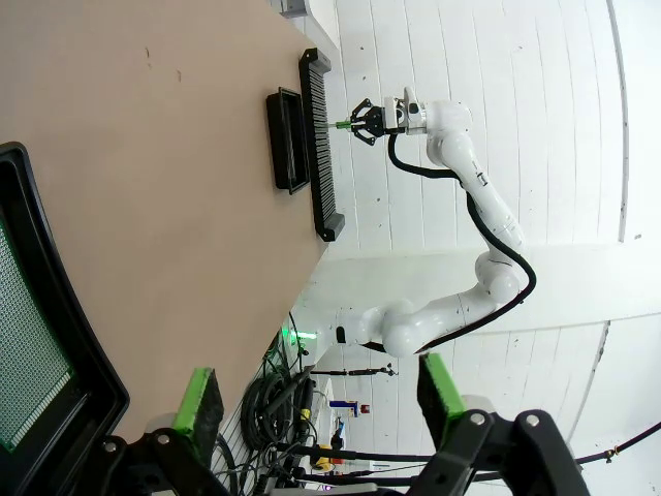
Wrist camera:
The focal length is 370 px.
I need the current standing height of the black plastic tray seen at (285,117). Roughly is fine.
3 cm
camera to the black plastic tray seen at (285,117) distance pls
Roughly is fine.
61 cm
